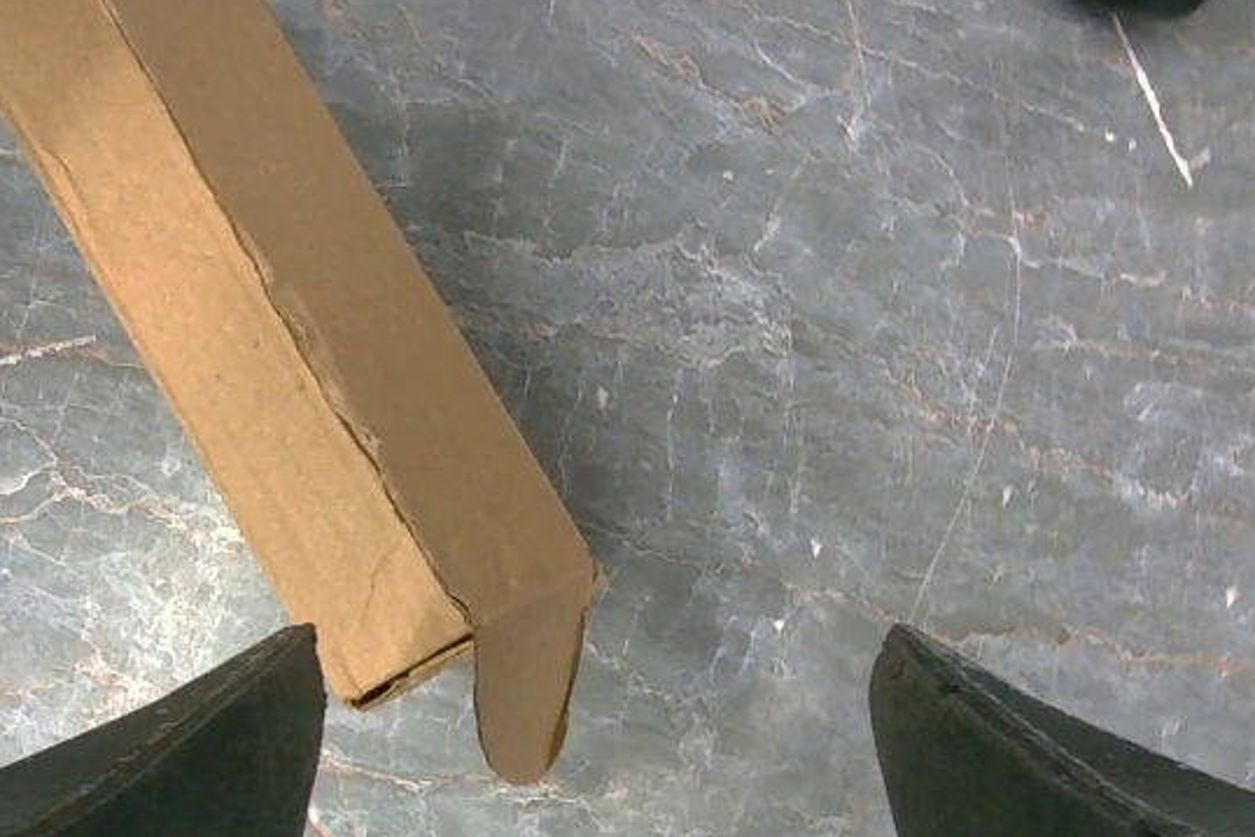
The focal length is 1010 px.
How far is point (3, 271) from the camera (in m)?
0.276
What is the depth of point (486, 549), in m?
0.182
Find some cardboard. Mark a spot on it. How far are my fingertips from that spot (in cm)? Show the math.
Where the fingertips would meet: pixel (595, 646), depth ≈ 15.0 cm
Cardboard: pixel (395, 504), depth ≈ 18.1 cm
Forward = object depth − fingertip depth = 18.1 − 15.0 = 3.1 cm
Right of the fingertips ≈ -3.6 cm
Down from the fingertips ≈ -2.2 cm
Straight-line distance = √(forward² + right² + down²) = √(3.1² + (-3.6)² + (-2.2)²) = 5.2 cm
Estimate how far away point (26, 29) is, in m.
0.187
